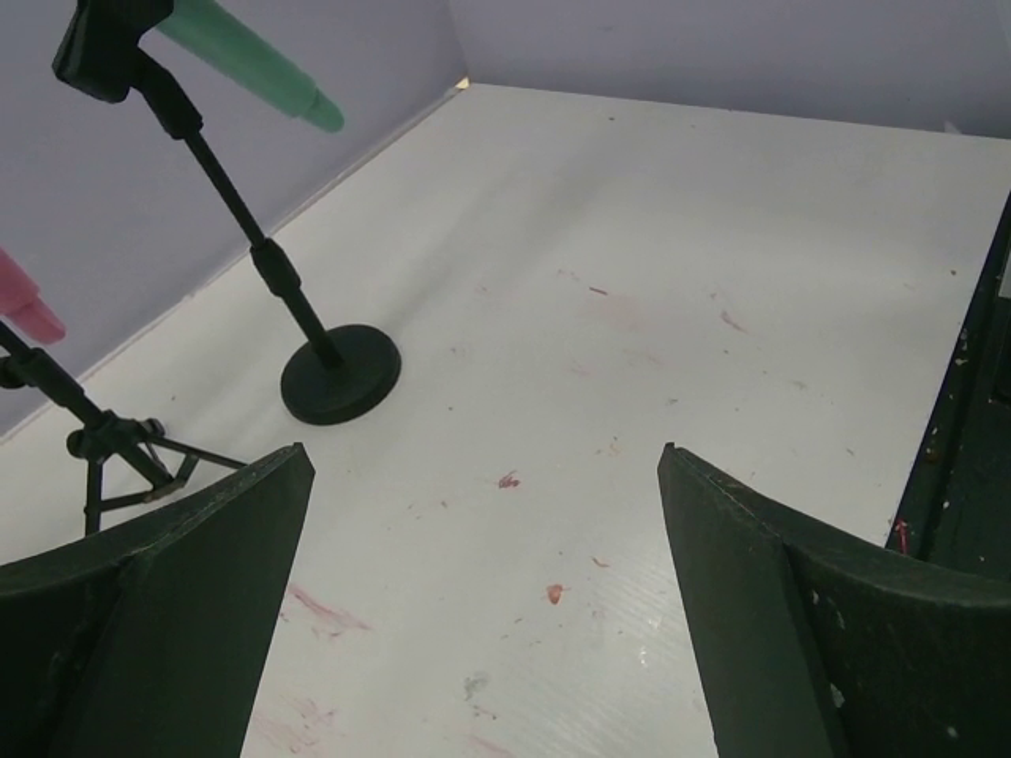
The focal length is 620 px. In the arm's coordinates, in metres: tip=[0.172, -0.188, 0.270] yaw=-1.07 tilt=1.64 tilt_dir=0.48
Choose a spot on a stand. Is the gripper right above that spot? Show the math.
Stand: pixel (106, 435)
Spot straight below the gripper: (595, 744)
Error right in the image ≈ -0.315 m
Error up in the image ≈ 0.185 m
Image right, in the arm's axes = (cos(yaw), sin(yaw)) = (cos(-1.07), sin(-1.07)) = (0.480, -0.877)
Image up, in the arm's axes = (-sin(yaw), cos(yaw)) = (0.877, 0.480)
Move = error right · image right + error up · image up = -0.315 · (0.480, -0.877) + 0.185 · (0.877, 0.480) = (0.011, 0.365) m
Target = tip + move = (0.172, -0.188) + (0.011, 0.365) = (0.183, 0.177) m
Distance to move = √(0.011² + 0.365²) = 0.365 m
Lined up (within 0.02 m)? 0.365 ≥ 0.02, so no
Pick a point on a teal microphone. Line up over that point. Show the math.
Teal microphone: pixel (247, 67)
Spot straight below the gripper: (595, 744)
Error right in the image ≈ -0.157 m
Error up in the image ≈ 0.323 m
Image right, in the arm's axes = (cos(yaw), sin(yaw)) = (cos(-1.07), sin(-1.07)) = (0.480, -0.877)
Image up, in the arm's axes = (-sin(yaw), cos(yaw)) = (0.877, 0.480)
Move = error right · image right + error up · image up = -0.157 · (0.480, -0.877) + 0.323 · (0.877, 0.480) = (0.208, 0.293) m
Target = tip + move = (0.172, -0.188) + (0.208, 0.293) = (0.380, 0.105) m
Distance to move = √(0.208² + 0.293²) = 0.359 m
Lined up before the move (within 0.02 m)? 0.359 ≥ 0.02, so no
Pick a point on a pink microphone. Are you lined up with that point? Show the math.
Pink microphone: pixel (22, 307)
Spot straight below the gripper: (595, 744)
Error right in the image ≈ -0.347 m
Error up in the image ≈ 0.240 m
Image right, in the arm's axes = (cos(yaw), sin(yaw)) = (cos(-1.07), sin(-1.07)) = (0.480, -0.877)
Image up, in the arm's axes = (-sin(yaw), cos(yaw)) = (0.877, 0.480)
Move = error right · image right + error up · image up = -0.347 · (0.480, -0.877) + 0.240 · (0.877, 0.480) = (0.044, 0.420) m
Target = tip + move = (0.172, -0.188) + (0.044, 0.420) = (0.216, 0.232) m
Distance to move = √(0.044² + 0.420²) = 0.422 m
Lined up (within 0.02 m)? 0.422 ≥ 0.02, so no
